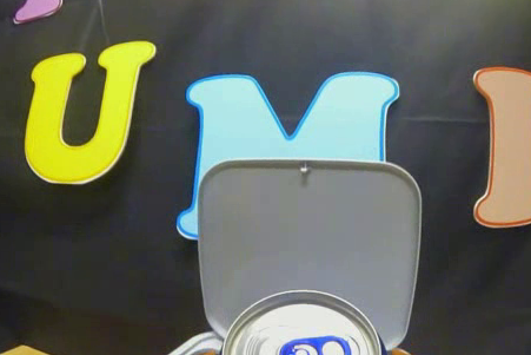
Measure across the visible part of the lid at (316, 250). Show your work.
Actual size: about 18.8 cm
Edges: (199, 242), (417, 257)
Size in the image = sqrt((417 - 199)^2 + (257 - 242)^2) = 219 px
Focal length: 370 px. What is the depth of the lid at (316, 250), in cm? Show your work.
Depth = focal length * actual size / size in the image = 370 * 18.8 / 219 = 31.8 cm
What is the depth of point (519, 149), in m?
0.542
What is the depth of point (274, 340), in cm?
13.1
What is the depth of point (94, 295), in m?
0.606
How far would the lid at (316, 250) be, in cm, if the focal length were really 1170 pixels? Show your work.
Depth = focal length * actual size / size in the image = 1170 * 18.8 / 219 = 100.4 cm
